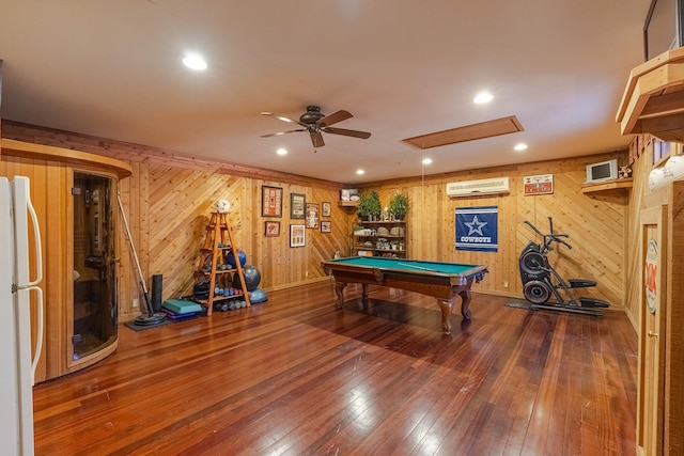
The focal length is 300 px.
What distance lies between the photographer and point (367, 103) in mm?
3127

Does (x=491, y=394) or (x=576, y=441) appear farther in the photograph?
(x=491, y=394)

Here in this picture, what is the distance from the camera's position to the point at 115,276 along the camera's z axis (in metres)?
3.71

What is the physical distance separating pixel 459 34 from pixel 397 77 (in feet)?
2.15

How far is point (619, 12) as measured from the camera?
1789mm

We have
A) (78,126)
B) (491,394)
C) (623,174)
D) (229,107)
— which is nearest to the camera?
(491,394)

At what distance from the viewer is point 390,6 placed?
5.73 ft

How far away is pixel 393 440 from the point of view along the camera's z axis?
203cm

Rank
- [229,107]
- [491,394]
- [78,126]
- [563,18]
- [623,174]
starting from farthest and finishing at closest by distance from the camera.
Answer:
[623,174], [78,126], [229,107], [491,394], [563,18]

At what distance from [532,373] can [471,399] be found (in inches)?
36.1

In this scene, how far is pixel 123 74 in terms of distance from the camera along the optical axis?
2525mm

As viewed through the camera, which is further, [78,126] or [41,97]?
[78,126]

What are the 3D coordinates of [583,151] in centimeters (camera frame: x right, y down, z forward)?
(411, -131, 514)

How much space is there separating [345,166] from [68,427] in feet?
17.8

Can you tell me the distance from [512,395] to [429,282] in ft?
5.47

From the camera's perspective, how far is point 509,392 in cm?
261

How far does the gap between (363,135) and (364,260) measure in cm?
309

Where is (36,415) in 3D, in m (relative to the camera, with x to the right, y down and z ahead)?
(-2.29, 1.41, 2.27)

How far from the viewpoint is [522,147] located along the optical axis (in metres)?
4.92

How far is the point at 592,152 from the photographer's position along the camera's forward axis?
17.1 ft

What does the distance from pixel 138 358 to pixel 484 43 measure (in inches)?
172

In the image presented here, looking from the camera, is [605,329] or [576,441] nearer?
[576,441]

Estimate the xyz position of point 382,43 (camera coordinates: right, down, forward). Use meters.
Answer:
(0.28, -1.29, 2.11)
